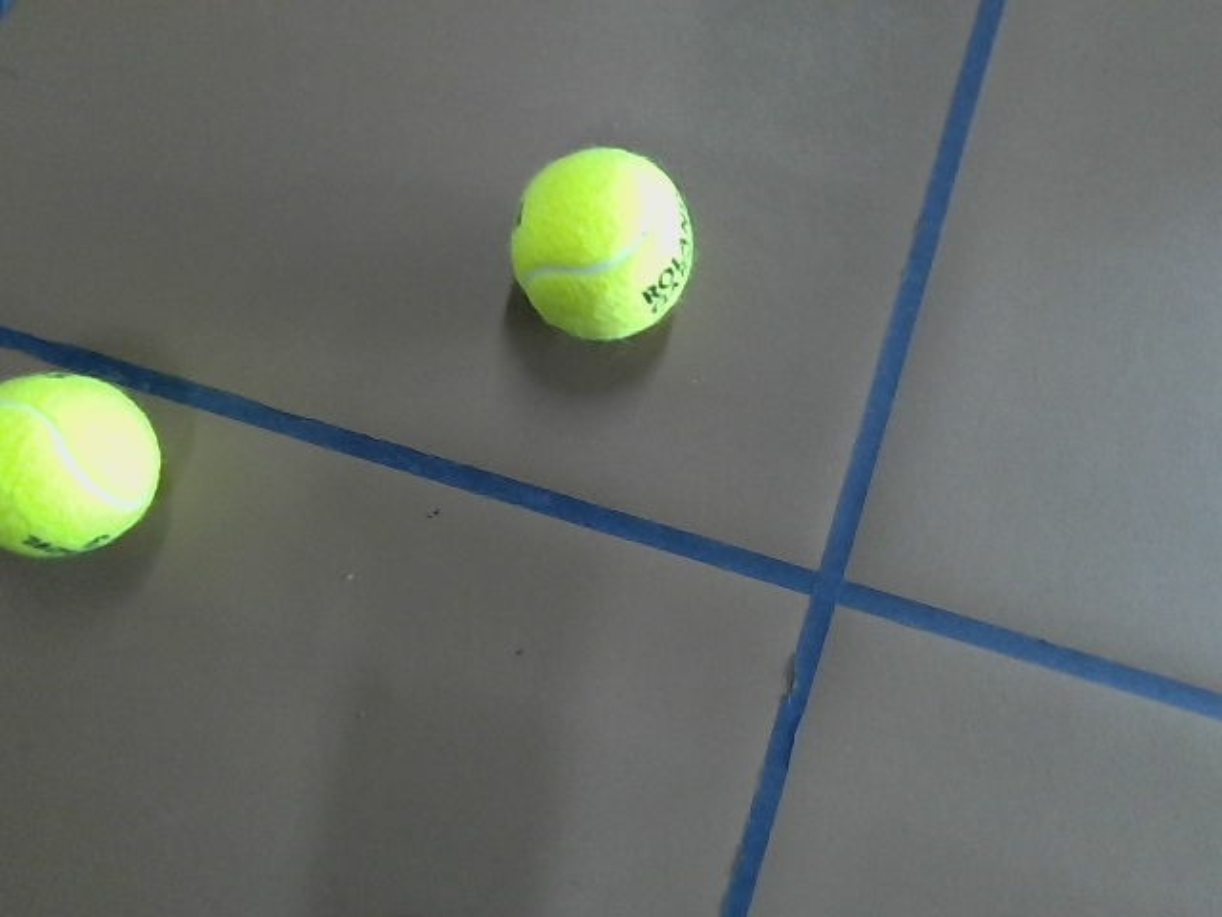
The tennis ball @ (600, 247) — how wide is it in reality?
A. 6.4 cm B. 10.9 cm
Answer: A.
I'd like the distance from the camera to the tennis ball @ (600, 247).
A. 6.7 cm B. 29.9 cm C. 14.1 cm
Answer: B.
